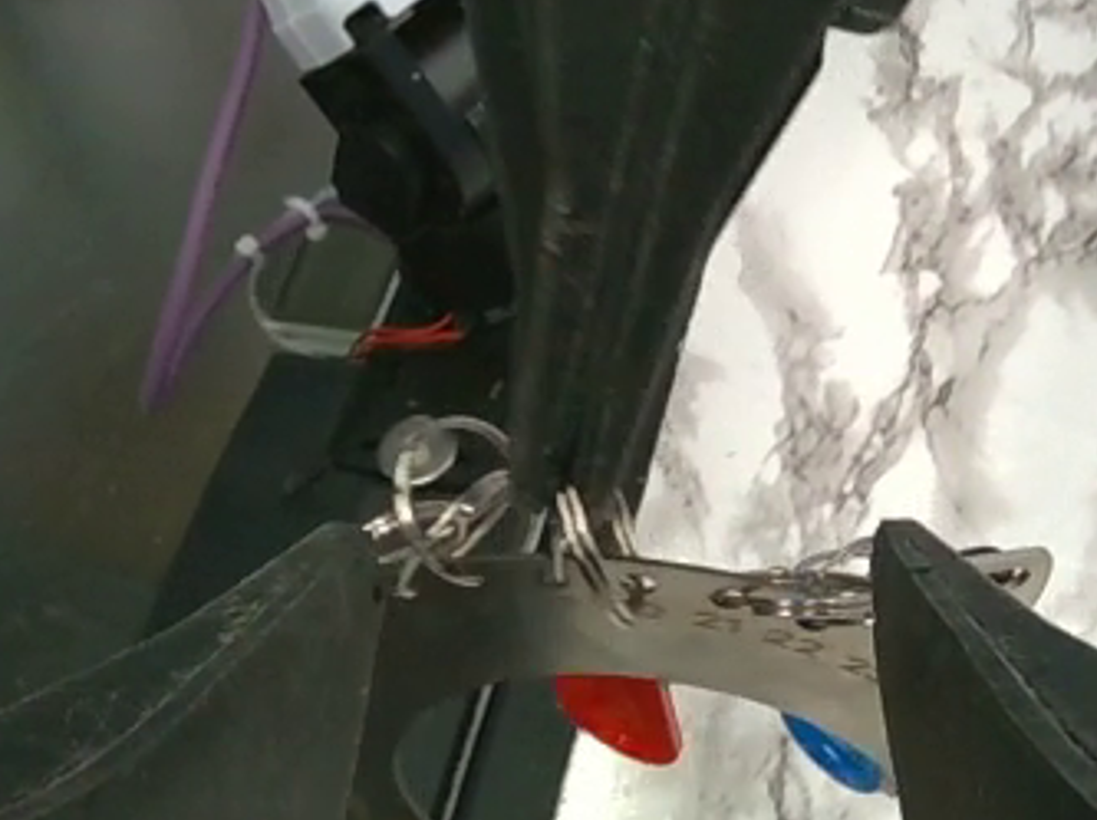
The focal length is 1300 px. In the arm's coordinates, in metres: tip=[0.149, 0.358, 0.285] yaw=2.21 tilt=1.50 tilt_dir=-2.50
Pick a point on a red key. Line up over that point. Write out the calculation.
Red key: pixel (630, 712)
Where the gripper would land: (635, 631)
Error right in the picture ≈ -0.005 m
Error up in the picture ≈ 0.004 m
Picture right, in the arm's axes = (cos(yaw), sin(yaw)) = (cos(2.21), sin(2.21)) = (-0.597, 0.803)
Picture up, in the arm's axes = (-sin(yaw), cos(yaw)) = (-0.803, -0.597)
Move = error right × picture right + error up × picture up = -0.005 × (-0.597, 0.803) + 0.004 × (-0.803, -0.597) = (0.000, -0.006) m
Goal = tip + move = (0.149, 0.358) + (0.000, -0.006) = (0.149, 0.352) m
Length of the move = √(0.000² + (-0.006)²) = 0.006 m
Lined up to begin with (within 0.02 m)? 0.006 < 0.02, so yes
